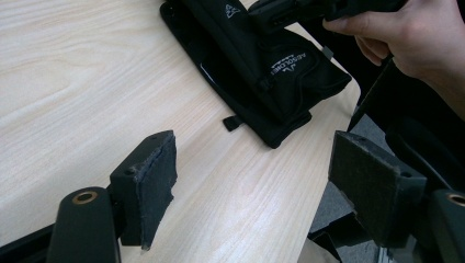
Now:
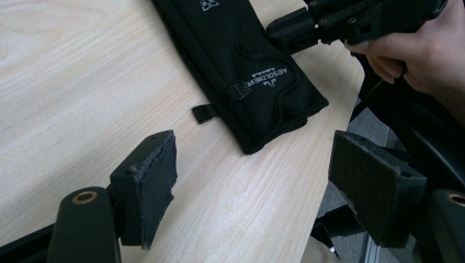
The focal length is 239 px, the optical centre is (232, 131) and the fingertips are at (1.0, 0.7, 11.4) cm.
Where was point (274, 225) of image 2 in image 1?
[277, 222]
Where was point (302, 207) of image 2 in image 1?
[301, 207]
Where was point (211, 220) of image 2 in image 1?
[221, 218]
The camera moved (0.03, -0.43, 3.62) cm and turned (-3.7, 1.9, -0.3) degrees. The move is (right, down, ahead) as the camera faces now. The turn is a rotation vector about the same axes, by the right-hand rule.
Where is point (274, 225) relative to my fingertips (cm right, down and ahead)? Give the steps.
In image 1: (277, 222)
Lens distortion: small
With the camera's turn undone = (277, 222) rotated by (3.7, -1.9, 0.3) degrees = (268, 204)
Shift in y = 204 - 225 = -21 px
Pixels from centre = 204 - 131 = 73 px
Depth = (focal length * move down - pixels from centre * move ahead) / shift = (239 * (-0.43) - 73 * 3.62) / (-21) = (-102.77 - 264.26) / (-21) = -367.03 / (-21) = 17.5 cm
Right of the camera = (x - centre x) * depth / focal length = (274 - 232) * 17.5 / 239 = 3.1 cm
Down from the camera = (y - centre y) * depth / focal length = (225 - 131) * 17.5 / 239 = 6.9 cm
From the fingertips = (right, down, depth) - fingertips = (3.1, 6.9, 17.5) - (1.0, 0.7, 11.4) = (2.1, 6.2, 6.1) cm
Between the fingers? no
